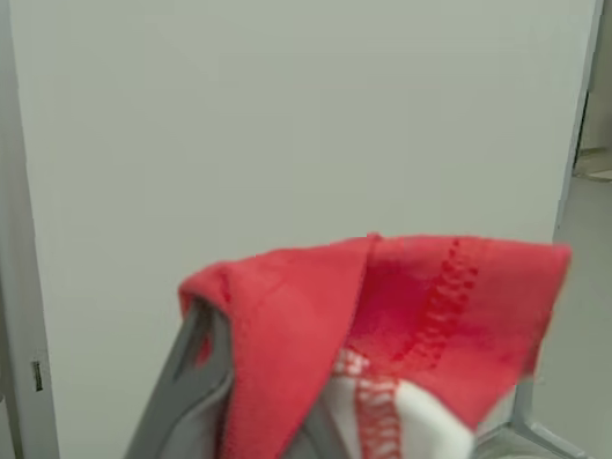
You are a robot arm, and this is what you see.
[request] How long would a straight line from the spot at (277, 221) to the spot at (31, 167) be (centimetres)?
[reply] 28.8 centimeters
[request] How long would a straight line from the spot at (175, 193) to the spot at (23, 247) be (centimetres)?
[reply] 16.3 centimeters
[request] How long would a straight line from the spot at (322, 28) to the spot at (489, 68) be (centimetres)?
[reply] 30.3 centimeters
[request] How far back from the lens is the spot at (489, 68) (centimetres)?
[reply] 84.1 centimeters
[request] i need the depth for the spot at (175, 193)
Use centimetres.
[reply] 58.3 centimeters
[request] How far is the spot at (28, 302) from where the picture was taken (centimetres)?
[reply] 51.2 centimeters
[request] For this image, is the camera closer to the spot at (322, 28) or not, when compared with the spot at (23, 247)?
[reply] no
